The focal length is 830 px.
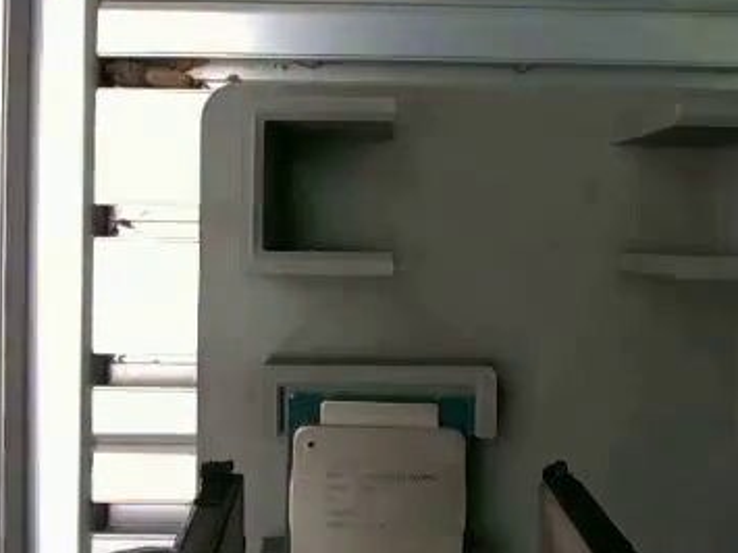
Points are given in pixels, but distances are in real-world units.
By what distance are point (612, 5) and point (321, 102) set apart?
0.095 m

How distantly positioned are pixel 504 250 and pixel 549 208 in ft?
0.053

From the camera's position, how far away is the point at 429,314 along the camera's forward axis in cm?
21.5

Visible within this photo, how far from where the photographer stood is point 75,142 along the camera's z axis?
0.215 m

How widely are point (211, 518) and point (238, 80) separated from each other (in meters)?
0.127

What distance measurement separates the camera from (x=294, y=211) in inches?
8.35

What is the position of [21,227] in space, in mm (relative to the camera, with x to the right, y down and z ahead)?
(-93, -13, 217)

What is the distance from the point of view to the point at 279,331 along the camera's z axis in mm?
214

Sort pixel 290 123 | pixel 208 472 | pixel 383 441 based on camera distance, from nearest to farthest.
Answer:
pixel 208 472 < pixel 290 123 < pixel 383 441

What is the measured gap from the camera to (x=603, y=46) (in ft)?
0.719

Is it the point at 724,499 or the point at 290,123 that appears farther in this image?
the point at 724,499

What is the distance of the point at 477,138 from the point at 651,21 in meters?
0.058

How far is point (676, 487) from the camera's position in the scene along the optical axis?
221 millimetres

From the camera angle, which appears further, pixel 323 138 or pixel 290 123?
pixel 323 138

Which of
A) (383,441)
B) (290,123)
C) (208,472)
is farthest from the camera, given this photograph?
(383,441)

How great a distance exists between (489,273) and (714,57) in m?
0.085

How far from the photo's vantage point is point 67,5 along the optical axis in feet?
0.695

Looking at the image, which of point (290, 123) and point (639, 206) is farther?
point (639, 206)

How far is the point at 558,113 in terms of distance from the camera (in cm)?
21.3

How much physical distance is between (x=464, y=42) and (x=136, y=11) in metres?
0.088

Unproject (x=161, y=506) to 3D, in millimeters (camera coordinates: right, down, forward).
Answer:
(-56, 62, 224)

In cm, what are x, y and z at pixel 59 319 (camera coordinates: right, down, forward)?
(-8.3, 1.1, 21.8)

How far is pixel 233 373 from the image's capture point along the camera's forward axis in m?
0.214
